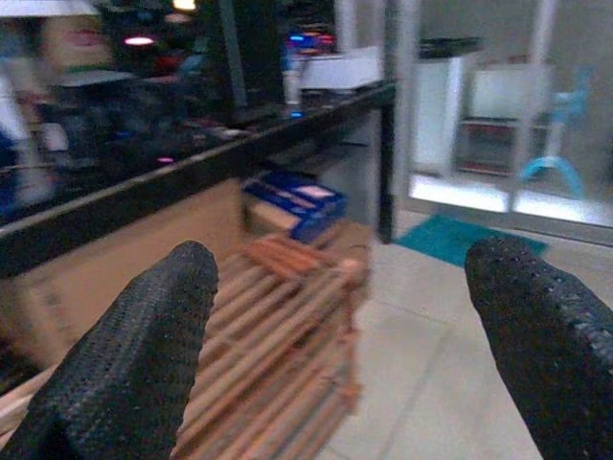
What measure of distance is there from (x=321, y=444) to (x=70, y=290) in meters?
0.612

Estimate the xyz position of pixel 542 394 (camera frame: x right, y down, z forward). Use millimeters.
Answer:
(42, 29, 69)

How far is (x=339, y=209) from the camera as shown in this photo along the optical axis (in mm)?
1030

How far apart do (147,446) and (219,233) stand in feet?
2.588

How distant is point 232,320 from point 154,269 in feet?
1.905

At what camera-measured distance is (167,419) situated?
0.069 m

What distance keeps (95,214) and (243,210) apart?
1.297ft

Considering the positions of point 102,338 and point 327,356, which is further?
point 327,356

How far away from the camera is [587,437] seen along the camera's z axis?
2.37 inches

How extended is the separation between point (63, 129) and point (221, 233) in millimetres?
344

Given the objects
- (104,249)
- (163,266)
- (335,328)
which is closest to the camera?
(163,266)

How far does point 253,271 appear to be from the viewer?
0.741m

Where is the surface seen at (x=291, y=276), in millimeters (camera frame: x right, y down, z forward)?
(-33, 82, 698)

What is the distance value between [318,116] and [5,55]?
2.421 feet

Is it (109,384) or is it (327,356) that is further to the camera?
(327,356)

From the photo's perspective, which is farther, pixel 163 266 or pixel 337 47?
pixel 337 47

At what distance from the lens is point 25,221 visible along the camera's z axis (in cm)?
52.3

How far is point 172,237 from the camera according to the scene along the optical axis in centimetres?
73.6

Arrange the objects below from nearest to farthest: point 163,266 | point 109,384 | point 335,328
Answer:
point 109,384 → point 163,266 → point 335,328

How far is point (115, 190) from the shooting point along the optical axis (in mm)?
613

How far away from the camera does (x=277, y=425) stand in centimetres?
63.8

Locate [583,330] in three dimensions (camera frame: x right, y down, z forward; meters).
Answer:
(0.045, 0.016, 0.064)

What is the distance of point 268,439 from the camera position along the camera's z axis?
0.619 m
